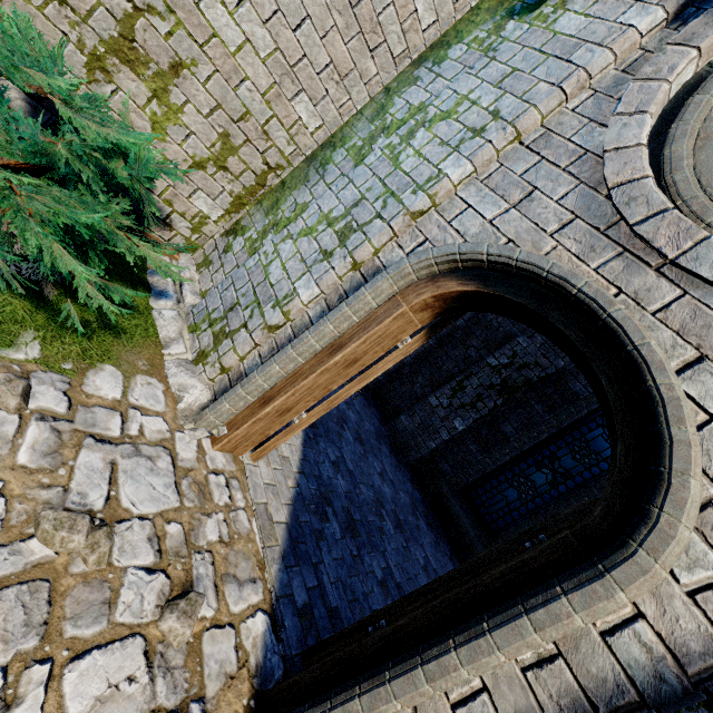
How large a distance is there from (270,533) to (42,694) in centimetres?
164

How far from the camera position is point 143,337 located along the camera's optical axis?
10.6 ft

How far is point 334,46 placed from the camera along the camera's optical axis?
11.5 ft

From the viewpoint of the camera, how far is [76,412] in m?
2.32

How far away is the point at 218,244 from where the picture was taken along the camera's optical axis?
14.3 ft

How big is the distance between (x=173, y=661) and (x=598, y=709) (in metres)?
2.00

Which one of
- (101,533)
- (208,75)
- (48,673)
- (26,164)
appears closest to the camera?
(48,673)

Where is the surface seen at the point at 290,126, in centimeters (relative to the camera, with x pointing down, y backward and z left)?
(-250, -388, 72)

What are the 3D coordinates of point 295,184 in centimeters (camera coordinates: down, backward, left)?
(-195, -404, 69)

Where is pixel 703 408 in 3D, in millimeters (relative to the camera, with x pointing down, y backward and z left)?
(234, -1610, -1568)

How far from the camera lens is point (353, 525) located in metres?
4.26

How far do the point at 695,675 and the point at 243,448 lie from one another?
303 cm

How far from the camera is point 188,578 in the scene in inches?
87.4

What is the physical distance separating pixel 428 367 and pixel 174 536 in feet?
22.5

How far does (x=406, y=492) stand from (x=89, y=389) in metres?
5.43

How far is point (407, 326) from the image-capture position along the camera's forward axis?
9.43 feet

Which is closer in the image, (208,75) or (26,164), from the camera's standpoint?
(26,164)

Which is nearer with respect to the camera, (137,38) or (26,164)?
(26,164)

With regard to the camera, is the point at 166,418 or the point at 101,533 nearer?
the point at 101,533

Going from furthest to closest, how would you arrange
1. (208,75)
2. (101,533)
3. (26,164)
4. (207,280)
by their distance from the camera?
(207,280) → (208,75) → (26,164) → (101,533)

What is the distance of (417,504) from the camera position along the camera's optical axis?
6.71 metres

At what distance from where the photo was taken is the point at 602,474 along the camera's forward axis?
21.5 ft

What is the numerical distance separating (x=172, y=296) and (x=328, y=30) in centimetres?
302
